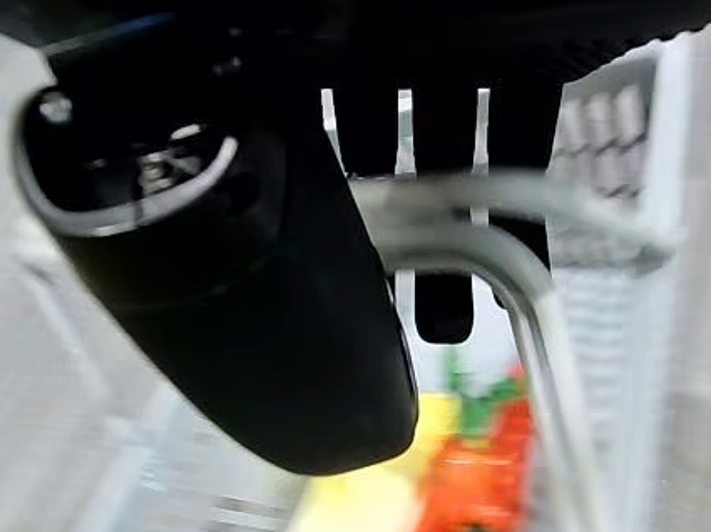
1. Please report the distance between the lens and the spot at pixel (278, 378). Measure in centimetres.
7 cm
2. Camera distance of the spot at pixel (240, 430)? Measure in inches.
3 in
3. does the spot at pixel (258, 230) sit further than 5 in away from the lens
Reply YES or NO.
NO
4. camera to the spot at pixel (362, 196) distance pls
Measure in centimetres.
10 cm
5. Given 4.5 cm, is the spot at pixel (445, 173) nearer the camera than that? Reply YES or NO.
NO
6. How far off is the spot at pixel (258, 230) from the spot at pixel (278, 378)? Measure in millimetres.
24 mm
